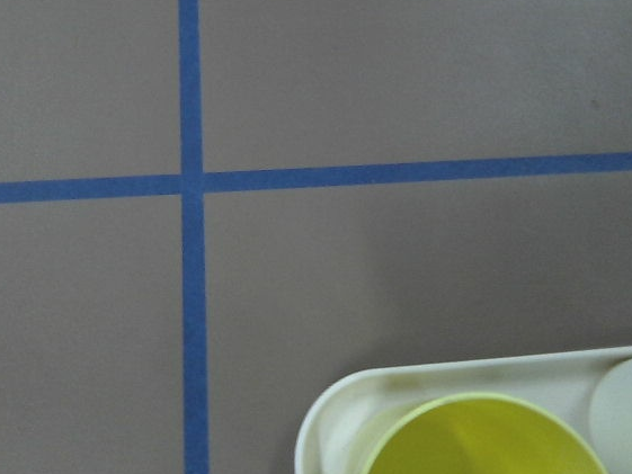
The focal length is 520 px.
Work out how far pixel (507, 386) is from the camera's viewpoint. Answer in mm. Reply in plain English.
Roughly 230 millimeters from the viewpoint.

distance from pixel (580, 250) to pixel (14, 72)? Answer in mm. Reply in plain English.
It comes to 283 millimeters.

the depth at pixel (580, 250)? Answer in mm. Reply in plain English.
Around 251 millimeters.

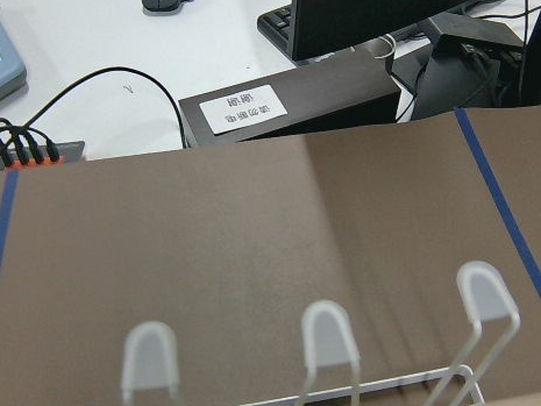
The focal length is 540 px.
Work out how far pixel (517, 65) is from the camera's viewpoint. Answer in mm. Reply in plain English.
Roughly 635 millimeters from the viewpoint.

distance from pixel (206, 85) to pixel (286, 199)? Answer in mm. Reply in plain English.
It comes to 293 millimeters.

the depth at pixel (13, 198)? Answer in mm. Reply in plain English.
Around 448 millimeters.

